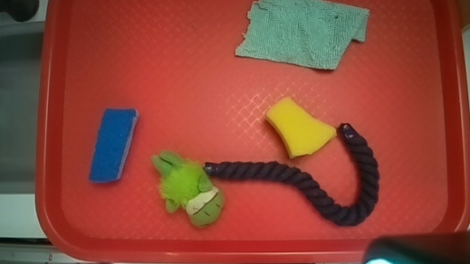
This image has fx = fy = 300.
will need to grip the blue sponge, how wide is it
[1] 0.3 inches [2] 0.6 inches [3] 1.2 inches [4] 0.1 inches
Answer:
3
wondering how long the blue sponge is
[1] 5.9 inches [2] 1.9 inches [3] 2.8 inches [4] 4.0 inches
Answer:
3
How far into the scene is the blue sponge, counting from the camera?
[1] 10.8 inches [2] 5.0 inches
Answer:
1
